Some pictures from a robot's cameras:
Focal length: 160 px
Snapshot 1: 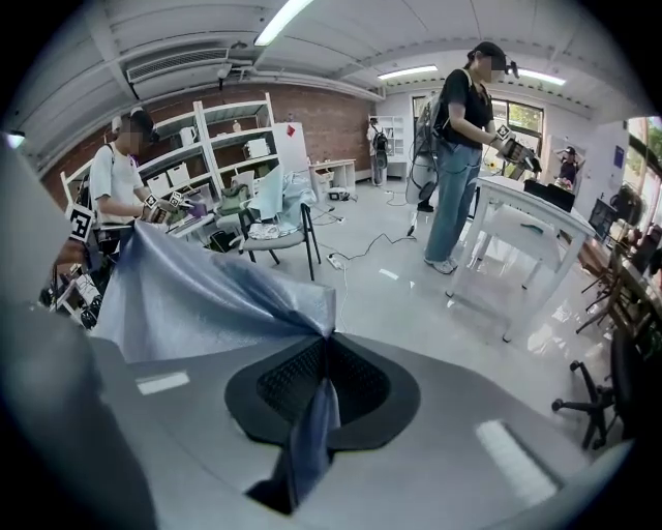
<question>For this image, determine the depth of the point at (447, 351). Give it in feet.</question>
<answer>2.2 feet</answer>
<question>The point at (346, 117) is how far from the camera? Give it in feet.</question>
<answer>10.8 feet</answer>
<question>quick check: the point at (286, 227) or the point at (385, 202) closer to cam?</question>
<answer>the point at (286, 227)</answer>
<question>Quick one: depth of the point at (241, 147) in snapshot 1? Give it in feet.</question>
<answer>6.8 feet</answer>
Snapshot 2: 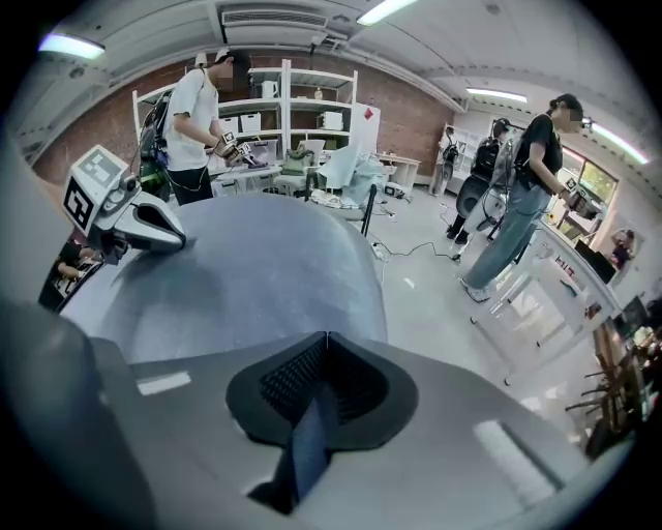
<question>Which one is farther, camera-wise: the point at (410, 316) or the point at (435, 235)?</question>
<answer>the point at (435, 235)</answer>
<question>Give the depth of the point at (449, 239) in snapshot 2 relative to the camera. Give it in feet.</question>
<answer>5.7 feet</answer>
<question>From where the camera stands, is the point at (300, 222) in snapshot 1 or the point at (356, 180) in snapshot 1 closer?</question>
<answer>the point at (300, 222) in snapshot 1</answer>
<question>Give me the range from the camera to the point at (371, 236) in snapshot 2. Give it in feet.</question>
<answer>5.3 feet</answer>
